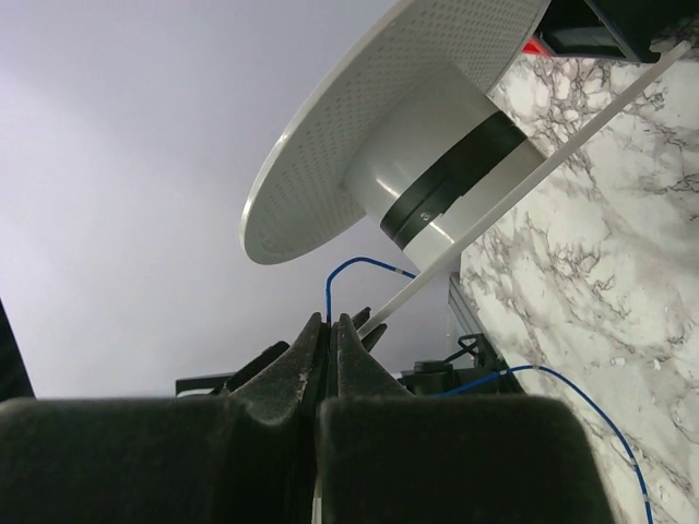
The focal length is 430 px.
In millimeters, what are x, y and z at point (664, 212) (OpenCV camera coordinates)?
(214, -36, 291)

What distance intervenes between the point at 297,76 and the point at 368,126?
600mm

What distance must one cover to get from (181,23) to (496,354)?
70.6 centimetres

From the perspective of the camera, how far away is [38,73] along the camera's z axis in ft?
2.219

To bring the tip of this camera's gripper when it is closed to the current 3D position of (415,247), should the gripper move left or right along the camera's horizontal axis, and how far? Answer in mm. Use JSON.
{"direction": "right", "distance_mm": 34}

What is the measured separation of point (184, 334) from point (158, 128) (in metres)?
0.411

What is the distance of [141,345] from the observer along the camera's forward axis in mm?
891

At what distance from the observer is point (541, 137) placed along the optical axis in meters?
0.459

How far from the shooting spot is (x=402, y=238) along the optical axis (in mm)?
198

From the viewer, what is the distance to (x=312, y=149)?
0.154 m

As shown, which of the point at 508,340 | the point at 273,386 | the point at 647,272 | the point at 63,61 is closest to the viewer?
the point at 273,386

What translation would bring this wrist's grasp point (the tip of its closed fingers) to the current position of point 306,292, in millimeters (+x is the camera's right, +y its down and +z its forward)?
(-88, 35, 718)

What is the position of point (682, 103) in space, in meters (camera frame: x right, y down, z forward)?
(0.211, -0.104, 0.271)

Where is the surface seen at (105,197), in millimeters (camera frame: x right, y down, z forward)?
(-445, -122, 763)

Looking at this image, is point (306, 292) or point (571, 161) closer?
point (571, 161)

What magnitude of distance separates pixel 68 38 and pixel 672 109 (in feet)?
2.624

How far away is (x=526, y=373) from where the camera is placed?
53.4cm

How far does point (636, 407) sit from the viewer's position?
333 mm

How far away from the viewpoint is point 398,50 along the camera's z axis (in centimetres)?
13.7

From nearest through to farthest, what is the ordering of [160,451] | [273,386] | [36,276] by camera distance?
[160,451] < [273,386] < [36,276]

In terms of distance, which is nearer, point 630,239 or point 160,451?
point 160,451

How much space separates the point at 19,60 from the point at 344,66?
799 millimetres

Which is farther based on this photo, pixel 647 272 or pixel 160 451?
pixel 647 272

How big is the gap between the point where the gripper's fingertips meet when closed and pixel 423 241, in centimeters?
6.2

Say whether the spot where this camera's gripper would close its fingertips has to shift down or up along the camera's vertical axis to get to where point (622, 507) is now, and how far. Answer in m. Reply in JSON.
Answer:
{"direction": "down", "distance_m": 0.186}

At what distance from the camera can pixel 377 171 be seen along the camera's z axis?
7.41 inches

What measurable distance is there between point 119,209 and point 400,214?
0.738 m
